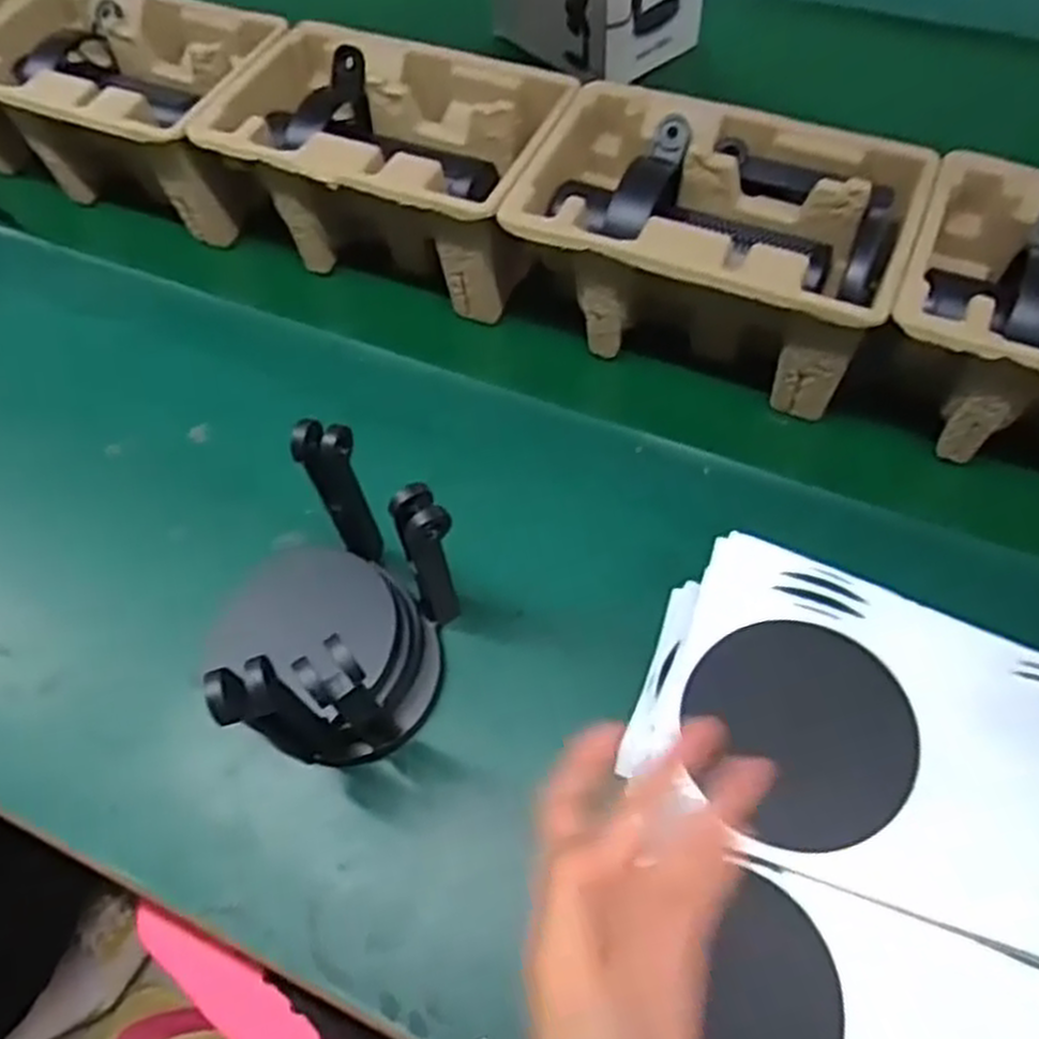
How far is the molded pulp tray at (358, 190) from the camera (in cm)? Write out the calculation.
Endpoints: (190, 123), (502, 200)
Actual span ≈ 22.6 cm
Apparent span = √((502 - 190)² + (200 - 123)²) = 321 px
Focal length ≈ 850 px
Depth = focal length · actual span / apparent span = 850 · 22.6 / 321 = 59.8 cm
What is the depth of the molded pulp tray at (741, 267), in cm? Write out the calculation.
Endpoints: (511, 188), (892, 306)
Actual span ≈ 25.2 cm
Apparent span = √((892 - 511)² + (306 - 188)²) = 399 px
Depth = focal length · actual span / apparent span = 850 · 25.2 / 399 = 53.7 cm
